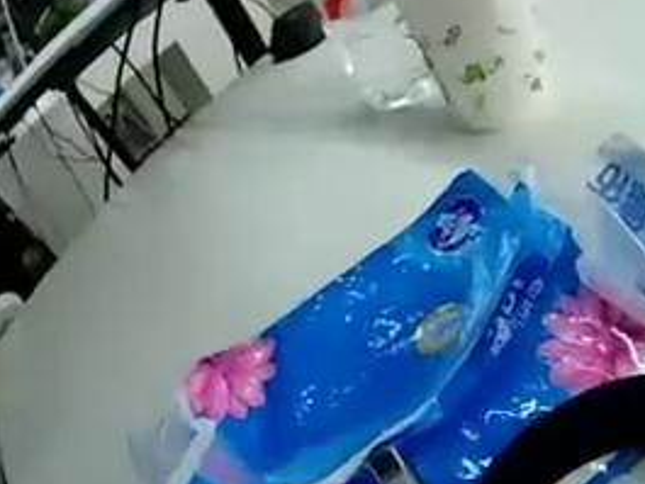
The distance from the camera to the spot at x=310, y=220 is 252 mm.
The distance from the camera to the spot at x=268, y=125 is 362 mm.
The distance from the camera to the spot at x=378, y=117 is 294 mm.
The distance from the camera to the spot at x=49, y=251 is 1652 mm.
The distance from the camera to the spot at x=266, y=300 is 227 mm.
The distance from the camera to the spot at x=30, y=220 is 1513 mm.
